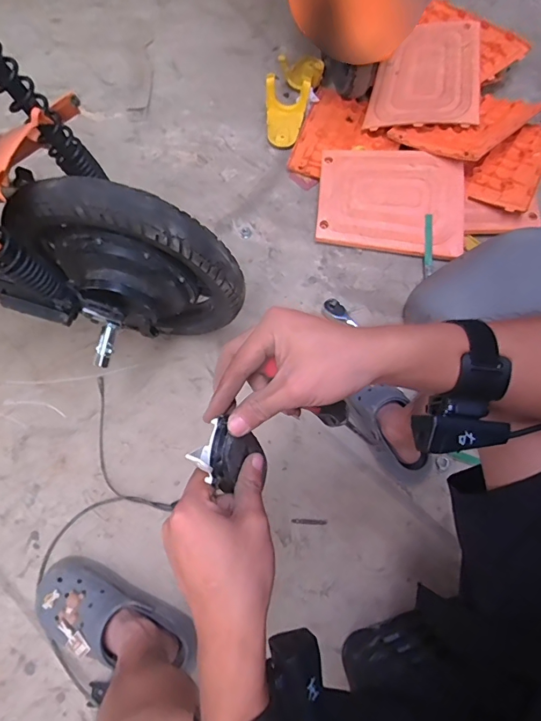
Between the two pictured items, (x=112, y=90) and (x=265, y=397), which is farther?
(x=112, y=90)

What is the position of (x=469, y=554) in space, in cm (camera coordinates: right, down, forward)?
(22.0, 21.5, 47.6)

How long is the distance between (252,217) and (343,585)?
2.597 ft

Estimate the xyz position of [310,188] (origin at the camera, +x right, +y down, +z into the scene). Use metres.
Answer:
(0.098, -0.424, 1.058)

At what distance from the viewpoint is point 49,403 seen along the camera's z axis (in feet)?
2.75

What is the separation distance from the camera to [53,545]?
746mm

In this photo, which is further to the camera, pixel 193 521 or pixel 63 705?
pixel 63 705

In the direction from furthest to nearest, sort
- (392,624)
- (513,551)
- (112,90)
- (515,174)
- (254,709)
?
(112,90) → (515,174) → (392,624) → (513,551) → (254,709)

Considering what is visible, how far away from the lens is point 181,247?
579 millimetres

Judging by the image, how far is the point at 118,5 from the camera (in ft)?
4.27

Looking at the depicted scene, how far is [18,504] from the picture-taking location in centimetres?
77.1

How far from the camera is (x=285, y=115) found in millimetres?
1139

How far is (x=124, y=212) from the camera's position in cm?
54.3

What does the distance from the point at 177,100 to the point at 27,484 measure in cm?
103.4

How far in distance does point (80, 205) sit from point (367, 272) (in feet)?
2.06

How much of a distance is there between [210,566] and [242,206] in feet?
2.98

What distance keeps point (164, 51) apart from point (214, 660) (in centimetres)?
148.3

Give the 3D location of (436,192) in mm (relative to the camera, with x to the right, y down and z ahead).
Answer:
(382, -387, 990)

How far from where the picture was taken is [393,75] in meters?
1.11

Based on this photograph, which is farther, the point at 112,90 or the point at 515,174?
the point at 112,90

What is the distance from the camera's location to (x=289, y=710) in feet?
0.93

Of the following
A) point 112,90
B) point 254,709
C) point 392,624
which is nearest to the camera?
point 254,709

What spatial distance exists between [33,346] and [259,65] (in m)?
1.02
